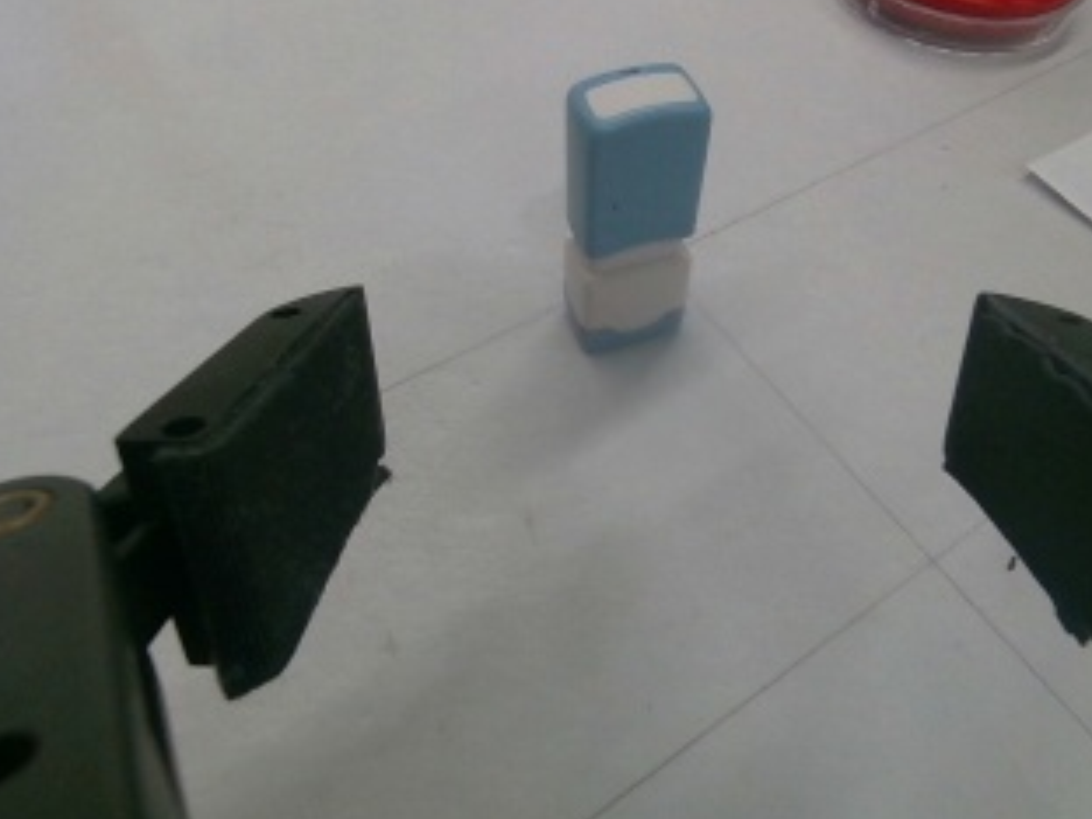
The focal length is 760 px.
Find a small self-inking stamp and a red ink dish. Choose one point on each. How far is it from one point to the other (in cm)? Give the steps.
Small self-inking stamp: at (638, 117), depth ≈ 12.2 cm
Red ink dish: at (978, 19), depth ≈ 22.6 cm
Difference in the image plane ≈ 12.6 cm
Depth difference = 22.6 − 12.2 = 10.4 cm
Distance = √(difference in the image plane² + depth difference²) = √(12.6² + 10.4²) = 16.3 cm
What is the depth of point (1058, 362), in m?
0.081
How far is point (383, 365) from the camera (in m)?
0.164
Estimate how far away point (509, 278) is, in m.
0.180
